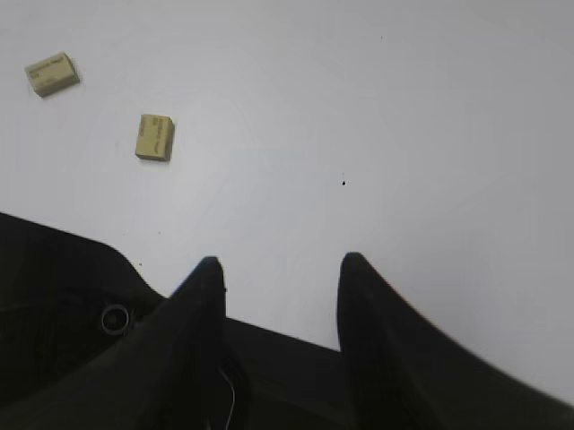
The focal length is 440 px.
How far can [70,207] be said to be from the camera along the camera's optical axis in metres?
0.312

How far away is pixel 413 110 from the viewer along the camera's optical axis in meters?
0.334

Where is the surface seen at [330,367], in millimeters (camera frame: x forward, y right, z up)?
(297, 28, -114)

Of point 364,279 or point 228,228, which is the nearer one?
point 364,279

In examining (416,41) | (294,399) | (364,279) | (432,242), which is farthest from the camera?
(416,41)

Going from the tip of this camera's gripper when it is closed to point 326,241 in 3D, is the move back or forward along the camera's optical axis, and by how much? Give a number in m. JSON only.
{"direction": "forward", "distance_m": 0.192}

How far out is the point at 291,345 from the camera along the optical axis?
0.982 ft

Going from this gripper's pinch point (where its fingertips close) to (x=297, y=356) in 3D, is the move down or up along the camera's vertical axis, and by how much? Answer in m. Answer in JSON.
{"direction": "down", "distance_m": 0.081}

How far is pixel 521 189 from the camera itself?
0.326m

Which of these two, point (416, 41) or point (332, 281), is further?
point (416, 41)

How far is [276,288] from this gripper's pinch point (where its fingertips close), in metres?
0.188

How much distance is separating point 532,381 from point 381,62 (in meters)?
0.250

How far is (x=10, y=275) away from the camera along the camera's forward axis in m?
0.301

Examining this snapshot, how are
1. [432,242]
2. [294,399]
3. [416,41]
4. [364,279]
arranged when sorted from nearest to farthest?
1. [364,279]
2. [294,399]
3. [432,242]
4. [416,41]

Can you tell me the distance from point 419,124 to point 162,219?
202mm

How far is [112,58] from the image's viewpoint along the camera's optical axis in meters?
0.332

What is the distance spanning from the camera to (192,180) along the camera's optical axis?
0.318 m

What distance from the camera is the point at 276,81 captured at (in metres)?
0.334

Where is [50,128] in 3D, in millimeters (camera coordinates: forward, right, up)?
(321, -172, 51)

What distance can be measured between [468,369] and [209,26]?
326 mm

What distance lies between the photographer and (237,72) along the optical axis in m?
0.334

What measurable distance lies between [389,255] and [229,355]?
130 millimetres

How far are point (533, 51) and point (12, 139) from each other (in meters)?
0.398

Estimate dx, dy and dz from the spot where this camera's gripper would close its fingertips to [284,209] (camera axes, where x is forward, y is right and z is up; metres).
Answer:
(0.195, -0.002, 0.018)

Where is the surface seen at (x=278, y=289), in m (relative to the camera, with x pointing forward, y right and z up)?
(0.306, -0.007, -0.064)
